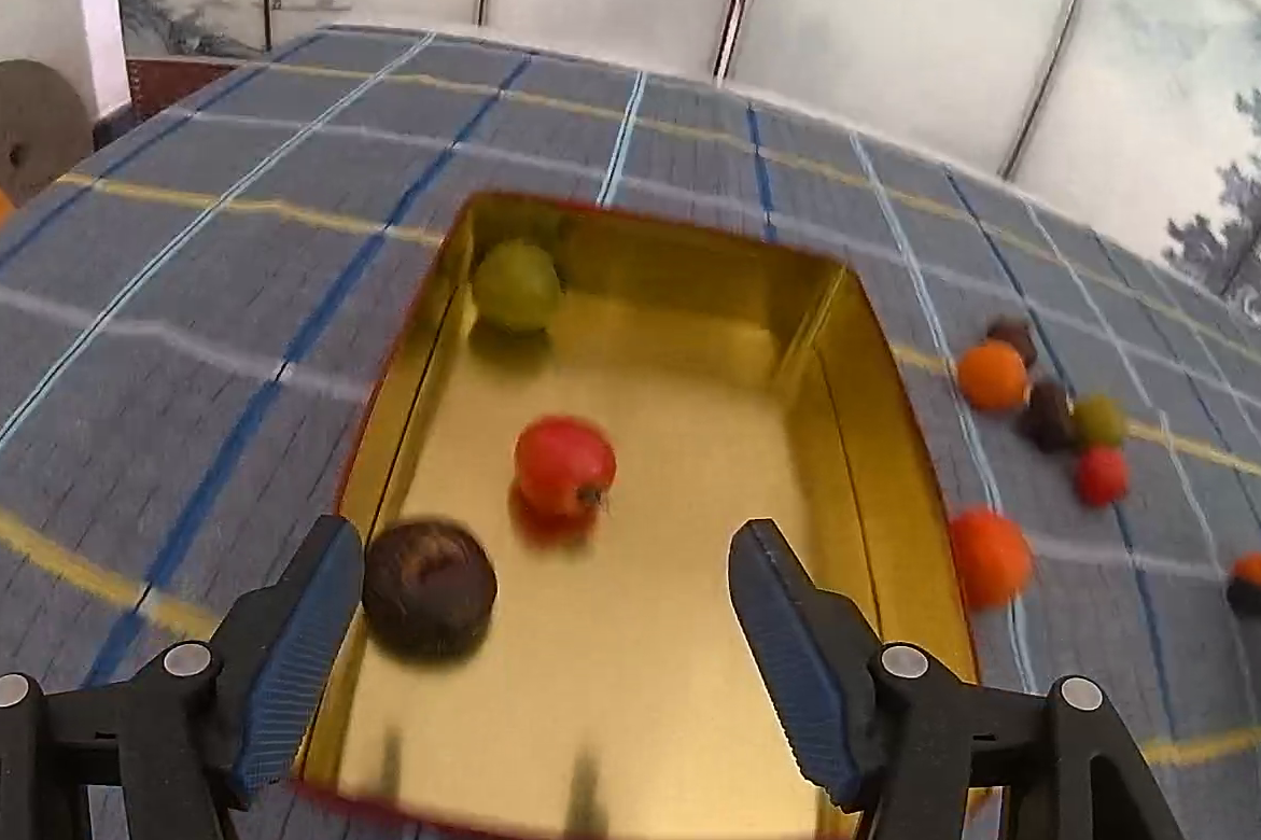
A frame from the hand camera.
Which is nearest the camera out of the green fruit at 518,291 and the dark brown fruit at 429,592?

the dark brown fruit

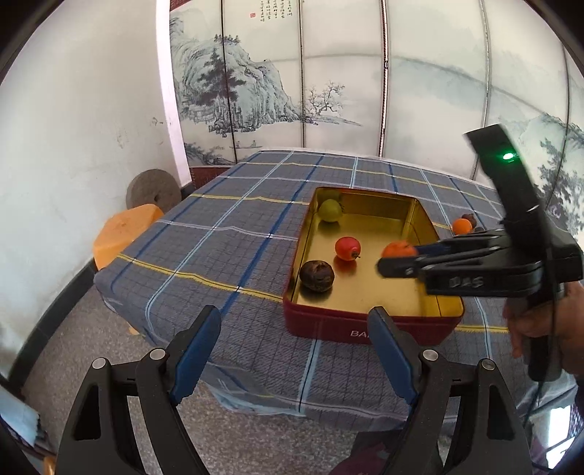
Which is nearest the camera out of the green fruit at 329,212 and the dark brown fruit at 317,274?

the dark brown fruit

